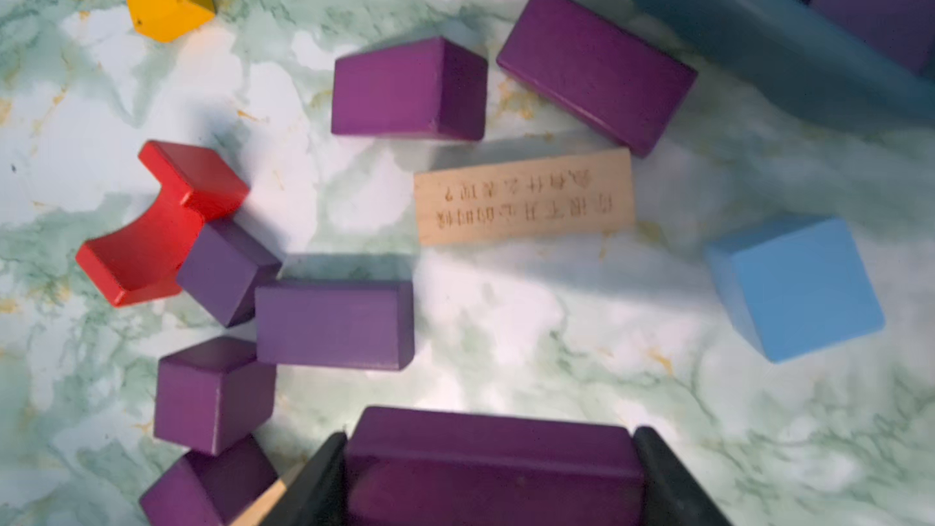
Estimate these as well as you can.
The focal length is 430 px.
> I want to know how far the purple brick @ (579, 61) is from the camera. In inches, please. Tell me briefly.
The purple brick @ (579, 61) lies at roughly 6in from the camera.
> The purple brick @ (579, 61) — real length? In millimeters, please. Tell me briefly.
Along its longest axis, the purple brick @ (579, 61) measures 59mm.
